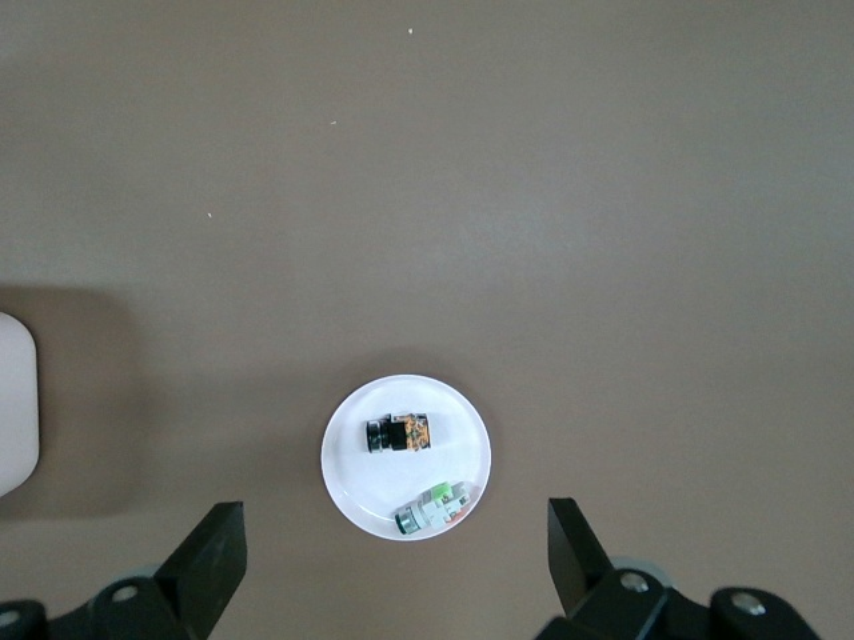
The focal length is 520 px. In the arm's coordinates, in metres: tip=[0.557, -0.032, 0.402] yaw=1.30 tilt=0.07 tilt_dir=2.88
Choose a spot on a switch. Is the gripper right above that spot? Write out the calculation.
Switch: pixel (400, 435)
Where the gripper would land: (416, 360)
Gap right in the image ≈ -0.016 m
Gap up in the image ≈ -0.075 m
Image right, in the arm's axes = (cos(yaw), sin(yaw)) = (cos(1.30), sin(1.30)) = (0.267, 0.964)
Image up, in the arm's axes = (-sin(yaw), cos(yaw)) = (-0.964, 0.267)
Move = gap right · image right + gap up · image up = -0.016 · (0.267, 0.964) + (-0.075) · (-0.964, 0.267) = (0.068, -0.035) m
Target = tip + move = (0.557, -0.032) + (0.068, -0.035) = (0.625, -0.067) m
Length of the move = √(0.068² + (-0.035)²) = 0.076 m
Lined up (within 0.02 m)? 0.076 ≥ 0.02, so no
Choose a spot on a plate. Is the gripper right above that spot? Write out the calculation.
Plate: pixel (355, 480)
Where the gripper would land: (416, 360)
Gap right in the image ≈ -0.070 m
Gap up in the image ≈ -0.133 m
Image right, in the arm's axes = (cos(yaw), sin(yaw)) = (cos(1.30), sin(1.30)) = (0.267, 0.964)
Image up, in the arm's axes = (-sin(yaw), cos(yaw)) = (-0.964, 0.267)
Move = gap right · image right + gap up · image up = -0.070 · (0.267, 0.964) + (-0.133) · (-0.964, 0.267) = (0.110, -0.103) m
Target = tip + move = (0.557, -0.032) + (0.110, -0.103) = (0.667, -0.135) m
Length of the move = √(0.110² + (-0.103)²) = 0.151 m
Lined up (within 0.02 m)? 0.151 ≥ 0.02, so no
